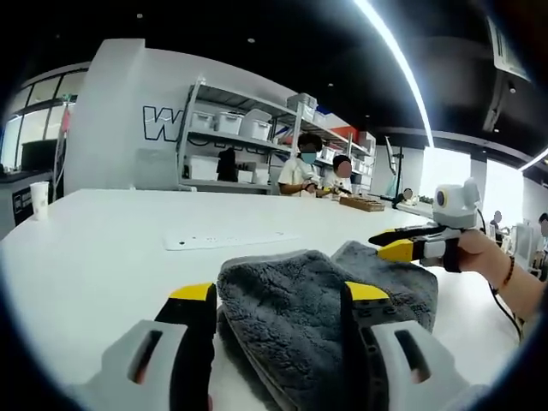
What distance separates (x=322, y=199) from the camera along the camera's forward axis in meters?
1.325

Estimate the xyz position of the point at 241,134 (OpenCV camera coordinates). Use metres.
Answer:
(-0.451, -0.902, 2.157)

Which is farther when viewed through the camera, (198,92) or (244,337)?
(198,92)

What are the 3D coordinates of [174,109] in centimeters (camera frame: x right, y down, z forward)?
(-139.5, -129.6, 191.2)

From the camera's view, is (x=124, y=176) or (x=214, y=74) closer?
(x=124, y=176)

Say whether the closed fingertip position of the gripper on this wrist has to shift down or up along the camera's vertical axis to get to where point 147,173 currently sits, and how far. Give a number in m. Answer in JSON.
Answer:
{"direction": "up", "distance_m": 0.337}

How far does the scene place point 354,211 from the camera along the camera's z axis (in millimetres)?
1024

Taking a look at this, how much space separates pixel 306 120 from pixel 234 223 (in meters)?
2.576

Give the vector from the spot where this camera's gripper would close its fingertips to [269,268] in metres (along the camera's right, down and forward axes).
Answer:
(-0.004, 0.001, 0.016)

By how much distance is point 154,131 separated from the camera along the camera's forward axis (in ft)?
6.022

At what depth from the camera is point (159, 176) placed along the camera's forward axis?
1410 mm

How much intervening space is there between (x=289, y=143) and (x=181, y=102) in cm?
185.9

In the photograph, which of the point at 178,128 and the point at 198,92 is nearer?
the point at 198,92

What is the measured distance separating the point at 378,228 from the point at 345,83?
3.103 m

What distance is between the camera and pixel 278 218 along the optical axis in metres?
0.569

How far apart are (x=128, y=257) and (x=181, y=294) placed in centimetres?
19.6

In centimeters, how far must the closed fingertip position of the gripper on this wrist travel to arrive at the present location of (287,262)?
3.3

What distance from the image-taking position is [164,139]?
1.963m

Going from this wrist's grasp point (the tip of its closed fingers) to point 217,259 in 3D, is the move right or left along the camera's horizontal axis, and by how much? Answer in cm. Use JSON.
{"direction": "left", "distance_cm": 8.9}

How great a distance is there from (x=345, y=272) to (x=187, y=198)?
2.196 feet

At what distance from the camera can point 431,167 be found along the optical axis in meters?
3.947

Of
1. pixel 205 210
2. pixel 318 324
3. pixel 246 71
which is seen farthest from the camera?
pixel 246 71

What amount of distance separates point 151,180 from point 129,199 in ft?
3.548

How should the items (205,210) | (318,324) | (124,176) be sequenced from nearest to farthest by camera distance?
(318,324) < (205,210) < (124,176)

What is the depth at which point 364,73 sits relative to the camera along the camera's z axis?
2.118m

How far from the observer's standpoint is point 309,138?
65.03 inches

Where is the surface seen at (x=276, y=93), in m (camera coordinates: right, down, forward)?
(-0.005, -2.006, 2.835)
